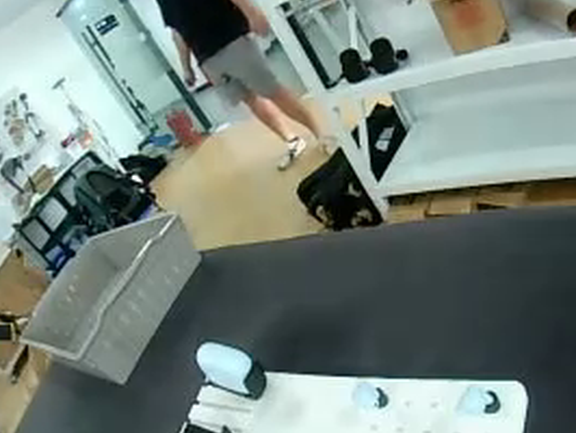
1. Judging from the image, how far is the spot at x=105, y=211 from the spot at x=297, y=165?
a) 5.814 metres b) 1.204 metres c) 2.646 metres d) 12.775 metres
b)
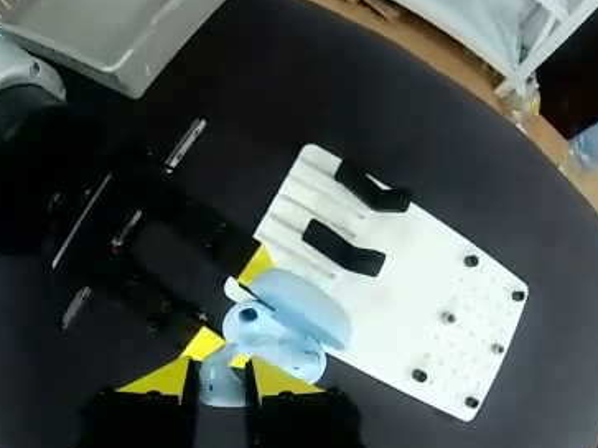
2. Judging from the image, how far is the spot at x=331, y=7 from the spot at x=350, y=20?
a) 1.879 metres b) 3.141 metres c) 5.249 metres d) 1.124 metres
d)
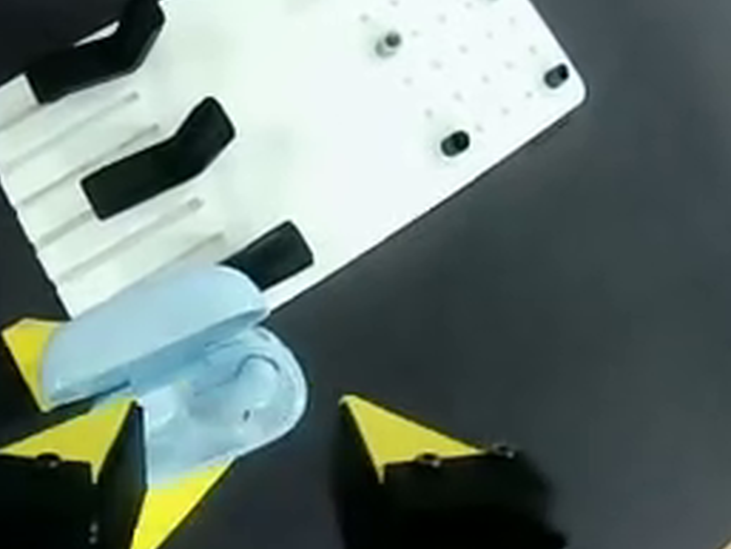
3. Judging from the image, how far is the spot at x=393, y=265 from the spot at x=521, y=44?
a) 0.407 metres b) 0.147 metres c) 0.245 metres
b)
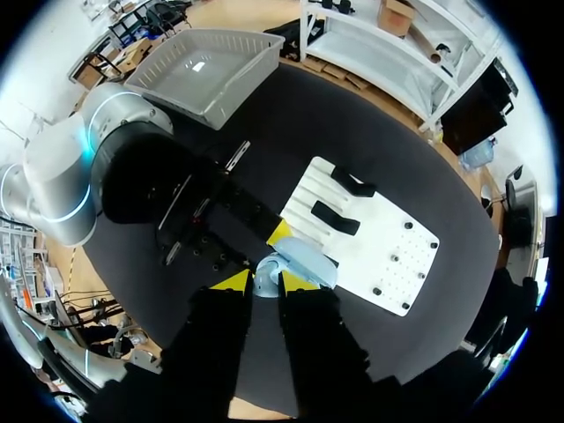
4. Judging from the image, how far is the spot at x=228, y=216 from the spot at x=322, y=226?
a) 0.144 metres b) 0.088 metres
a)
